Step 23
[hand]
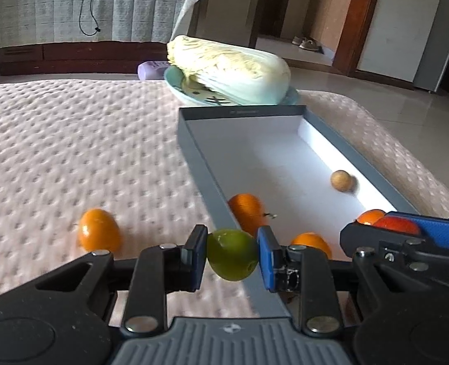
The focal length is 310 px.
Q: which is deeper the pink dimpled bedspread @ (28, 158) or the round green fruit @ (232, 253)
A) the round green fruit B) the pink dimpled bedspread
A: B)
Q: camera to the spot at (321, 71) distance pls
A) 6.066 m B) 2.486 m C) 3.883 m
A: B)
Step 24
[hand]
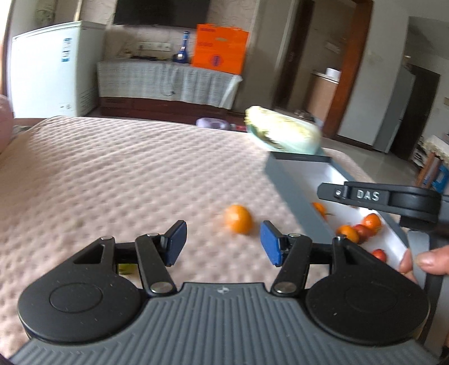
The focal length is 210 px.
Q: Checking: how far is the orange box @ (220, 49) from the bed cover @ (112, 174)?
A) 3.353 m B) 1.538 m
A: B)
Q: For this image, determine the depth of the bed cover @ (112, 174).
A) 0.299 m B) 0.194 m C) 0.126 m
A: A)
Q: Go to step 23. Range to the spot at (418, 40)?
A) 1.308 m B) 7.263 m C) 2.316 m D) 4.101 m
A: C)
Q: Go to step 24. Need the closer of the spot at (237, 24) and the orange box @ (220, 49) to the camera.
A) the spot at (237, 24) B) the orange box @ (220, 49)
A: B)
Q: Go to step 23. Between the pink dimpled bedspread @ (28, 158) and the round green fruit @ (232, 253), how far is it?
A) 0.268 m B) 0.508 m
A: A)
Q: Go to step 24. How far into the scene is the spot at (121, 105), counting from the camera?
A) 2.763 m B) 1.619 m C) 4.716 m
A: B)
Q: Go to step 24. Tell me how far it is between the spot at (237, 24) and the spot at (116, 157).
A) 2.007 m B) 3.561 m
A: A)
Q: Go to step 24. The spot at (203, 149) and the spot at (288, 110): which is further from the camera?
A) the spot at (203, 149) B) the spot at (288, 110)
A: B)
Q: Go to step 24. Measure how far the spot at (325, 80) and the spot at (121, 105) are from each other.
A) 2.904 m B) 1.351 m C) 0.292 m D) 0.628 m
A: A)
